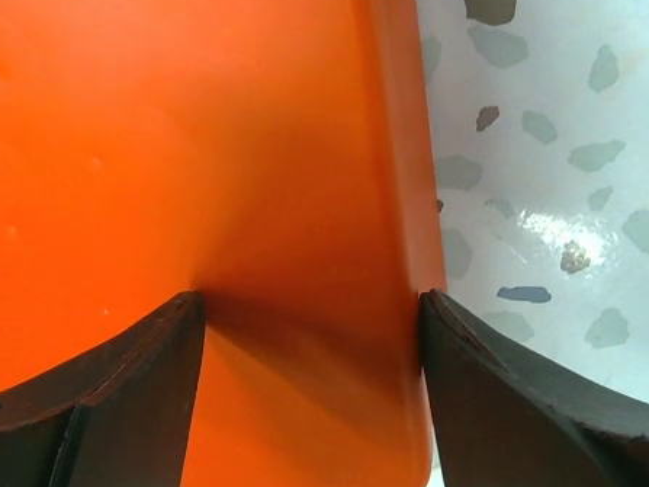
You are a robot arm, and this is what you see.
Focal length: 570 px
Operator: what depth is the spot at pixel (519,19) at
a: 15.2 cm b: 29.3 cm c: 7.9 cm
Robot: a
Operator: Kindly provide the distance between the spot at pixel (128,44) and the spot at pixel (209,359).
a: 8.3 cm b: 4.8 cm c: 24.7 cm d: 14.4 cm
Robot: a
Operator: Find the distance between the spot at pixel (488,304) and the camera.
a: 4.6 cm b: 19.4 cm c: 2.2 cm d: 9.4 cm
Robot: b
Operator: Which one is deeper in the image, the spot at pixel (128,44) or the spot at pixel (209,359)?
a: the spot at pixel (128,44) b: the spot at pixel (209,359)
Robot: b
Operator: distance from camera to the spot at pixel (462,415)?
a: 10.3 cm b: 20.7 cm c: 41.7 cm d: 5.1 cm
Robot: a
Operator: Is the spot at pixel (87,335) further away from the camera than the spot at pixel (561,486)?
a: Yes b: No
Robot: a
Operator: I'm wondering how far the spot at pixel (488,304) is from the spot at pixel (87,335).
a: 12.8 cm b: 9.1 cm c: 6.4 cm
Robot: a
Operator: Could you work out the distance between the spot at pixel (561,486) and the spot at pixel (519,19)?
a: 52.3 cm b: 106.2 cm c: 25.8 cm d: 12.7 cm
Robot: d
